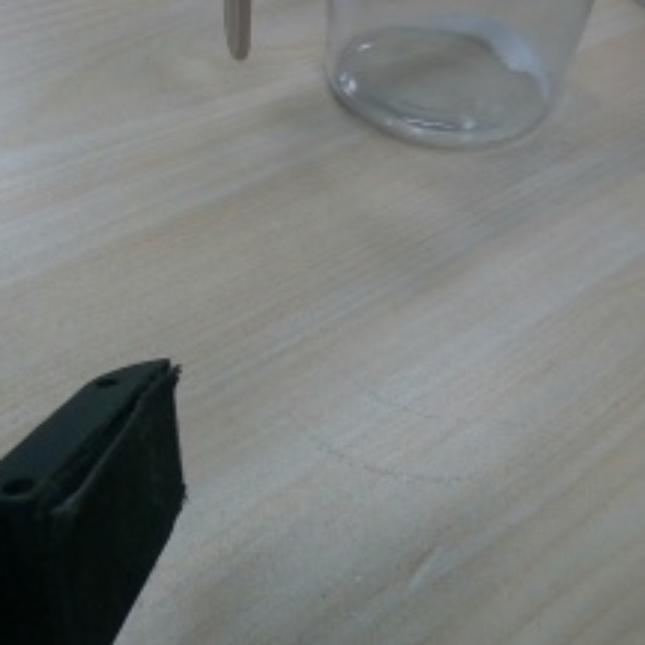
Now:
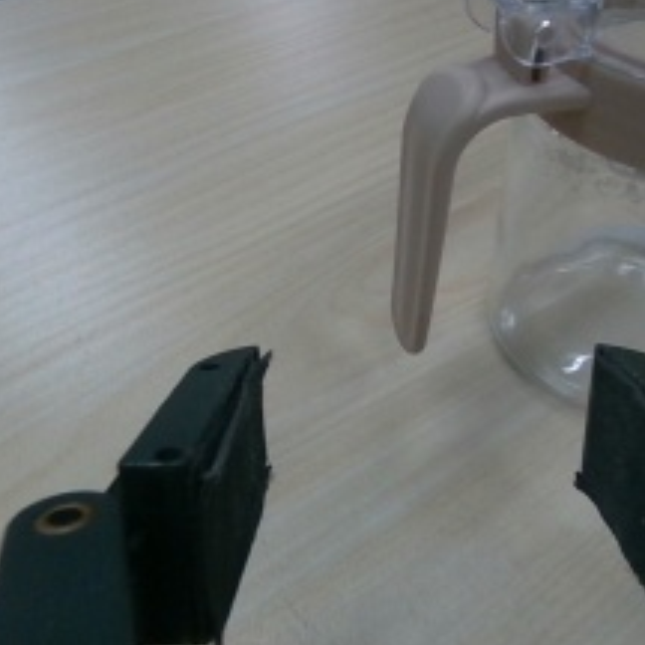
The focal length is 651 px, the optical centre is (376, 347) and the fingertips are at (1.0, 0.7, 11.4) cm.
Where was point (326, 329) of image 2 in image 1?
[177, 67]
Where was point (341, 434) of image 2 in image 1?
[178, 141]
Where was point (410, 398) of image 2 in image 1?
[245, 119]
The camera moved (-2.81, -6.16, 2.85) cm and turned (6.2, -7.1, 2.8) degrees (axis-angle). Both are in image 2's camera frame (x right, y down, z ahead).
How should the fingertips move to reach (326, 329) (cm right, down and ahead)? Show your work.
In image 1: (177, 67)
Lens distortion: small
Without the rotation = (177, 67) rotated by (-6.2, 7.1, -2.8) degrees = (257, 161)
Shift in y = 161 − 329 = -168 px
Pixels from centre = 161 − 347 = -186 px
Depth = (focal length × move down − pixels from centre × move ahead) ÷ shift = (651 × (-6.16) − (-186) × 2.85) ÷ (-168) = (-4010.16 − (-530.1)) ÷ (-168) = -3480.06 ÷ (-168) = 20.7 cm
Right of the camera = (x − centre x) × depth ÷ focal length = (326 − 376) × 20.7 ÷ 651 = -1.6 cm
Down from the camera = (y − centre y) × depth ÷ focal length = (329 − 347) × 20.7 ÷ 651 = -0.6 cm
Offset = (right, down, depth) − fingertips = (-1.6, -0.6, 20.7) − (1.0, 0.7, 11.4) = (-2.6, -1.3, 9.3) cm
Between the fingers? no
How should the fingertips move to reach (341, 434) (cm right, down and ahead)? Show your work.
In image 1: (178, 141)
Lens distortion: small
Without the rotation = (178, 141) rotated by (-6.2, 7.1, -2.8) degrees = (260, 228)
Shift in y = 228 − 434 = -206 px
Pixels from centre = 228 − 347 = -119 px
Depth = (focal length × move down − pixels from centre × move ahead) ÷ shift = (651 × (-6.16) − (-119) × 2.85) ÷ (-206) = (-4010.16 − (-339.15)) ÷ (-206) = -3671.01 ÷ (-206) = 17.8 cm
Right of the camera = (x − centre x) × depth ÷ focal length = (341 − 376) × 17.8 ÷ 651 = -1.0 cm
Down from the camera = (y − centre y) × depth ÷ focal length = (434 − 347) × 17.8 ÷ 651 = 2.4 cm
Offset = (right, down, depth) − fingertips = (-1.0, 2.4, 17.8) − (1.0, 0.7, 11.4) = (-2.0, 1.7, 6.4) cm
Between the fingers? no
